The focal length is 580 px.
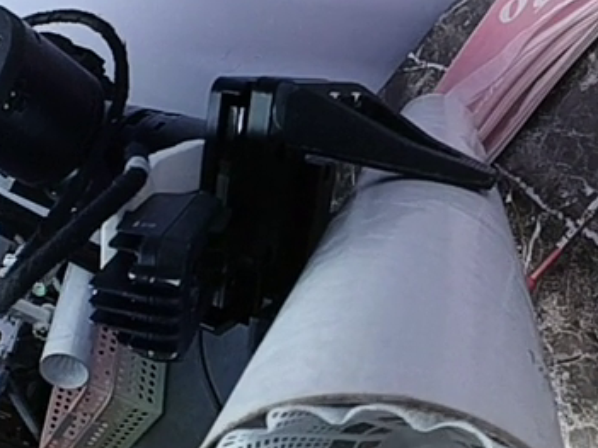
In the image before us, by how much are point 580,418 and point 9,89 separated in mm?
308

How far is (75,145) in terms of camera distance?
22.0 cm

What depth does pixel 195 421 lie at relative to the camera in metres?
0.664

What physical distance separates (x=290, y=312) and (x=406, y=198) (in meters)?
0.072

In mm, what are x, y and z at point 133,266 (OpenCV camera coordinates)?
(-40, 10, 136)

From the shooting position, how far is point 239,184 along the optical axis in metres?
0.206

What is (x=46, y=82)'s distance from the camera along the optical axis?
0.199 metres

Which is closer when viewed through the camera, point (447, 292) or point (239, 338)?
point (447, 292)

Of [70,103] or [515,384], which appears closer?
[515,384]

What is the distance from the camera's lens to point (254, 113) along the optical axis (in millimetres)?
197

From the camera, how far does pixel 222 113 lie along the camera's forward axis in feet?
0.673

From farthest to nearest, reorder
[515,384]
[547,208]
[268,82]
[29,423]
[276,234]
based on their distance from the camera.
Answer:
1. [29,423]
2. [547,208]
3. [276,234]
4. [268,82]
5. [515,384]

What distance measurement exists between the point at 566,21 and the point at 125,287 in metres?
0.425

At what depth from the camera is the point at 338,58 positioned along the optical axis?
69.3 cm

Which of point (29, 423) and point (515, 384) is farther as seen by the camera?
point (29, 423)

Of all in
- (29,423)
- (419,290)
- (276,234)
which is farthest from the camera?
(29,423)

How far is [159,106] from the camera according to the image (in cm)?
69.7

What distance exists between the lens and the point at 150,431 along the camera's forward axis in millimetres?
774

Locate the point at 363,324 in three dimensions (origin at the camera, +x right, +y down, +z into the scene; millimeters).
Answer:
(11, 17, 99)

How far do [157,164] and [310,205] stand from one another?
78mm

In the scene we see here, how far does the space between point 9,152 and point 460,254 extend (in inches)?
6.42

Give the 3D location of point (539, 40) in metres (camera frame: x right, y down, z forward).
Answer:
(0.195, -0.150, 0.432)

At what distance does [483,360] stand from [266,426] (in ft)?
0.119
